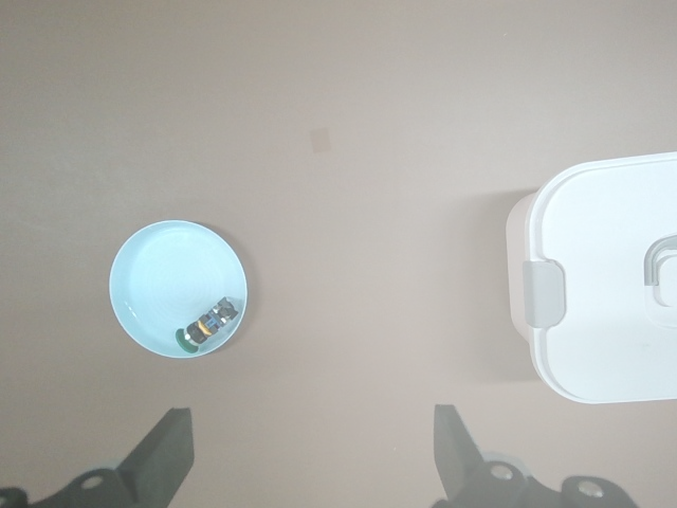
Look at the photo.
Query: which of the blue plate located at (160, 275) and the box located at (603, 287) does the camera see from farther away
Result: the blue plate
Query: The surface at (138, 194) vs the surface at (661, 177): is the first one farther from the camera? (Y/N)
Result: Y
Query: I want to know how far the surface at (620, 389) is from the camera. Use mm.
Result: 395 mm
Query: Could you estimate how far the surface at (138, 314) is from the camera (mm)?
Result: 559 mm
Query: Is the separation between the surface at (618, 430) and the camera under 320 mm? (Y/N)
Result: N
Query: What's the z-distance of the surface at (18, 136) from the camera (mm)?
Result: 543 mm
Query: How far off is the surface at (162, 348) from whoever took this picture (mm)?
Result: 551 mm
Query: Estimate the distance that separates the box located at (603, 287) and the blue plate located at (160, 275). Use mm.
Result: 522 mm
